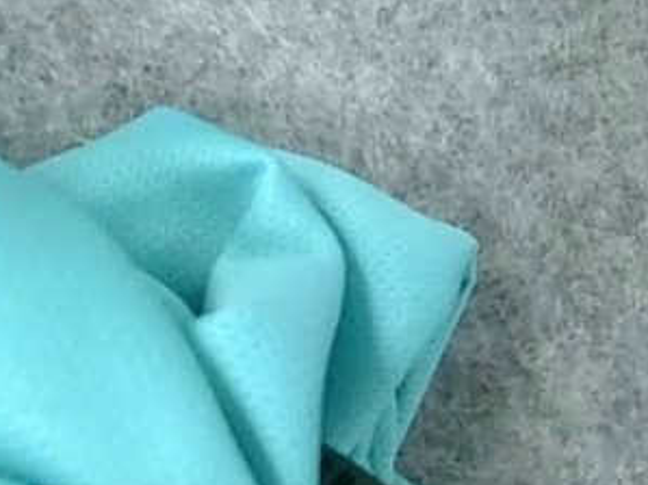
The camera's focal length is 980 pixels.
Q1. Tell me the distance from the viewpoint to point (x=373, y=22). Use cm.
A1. ~16.1 cm.

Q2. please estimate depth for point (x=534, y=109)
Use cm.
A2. ~16.2 cm.

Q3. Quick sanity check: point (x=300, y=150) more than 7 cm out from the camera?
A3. Yes.

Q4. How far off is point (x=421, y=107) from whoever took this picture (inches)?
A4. ~6.3 in.

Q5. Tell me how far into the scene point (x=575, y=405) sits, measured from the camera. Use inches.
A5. ~6.0 in.

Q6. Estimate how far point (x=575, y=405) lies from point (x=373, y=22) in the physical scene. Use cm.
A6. ~6.9 cm.

